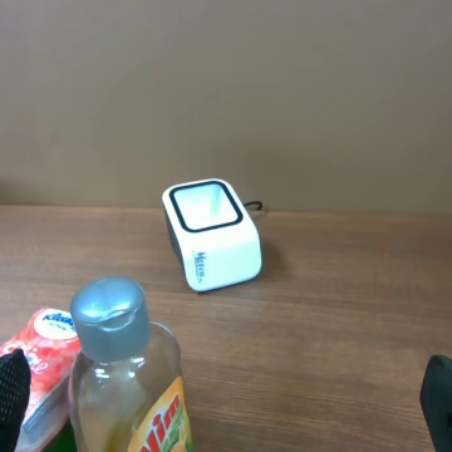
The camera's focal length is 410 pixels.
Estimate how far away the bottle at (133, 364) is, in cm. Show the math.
Physical span ≈ 4.9 cm
Opposite edges: (73, 364), (180, 364)
Apparent span = 180 - 73 = 107 px
Distance = focal length × physical span / apparent span = 410 × 4.9 / 107 = 18.8 cm
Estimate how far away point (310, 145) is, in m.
0.583
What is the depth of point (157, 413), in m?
0.187
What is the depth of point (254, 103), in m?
0.575
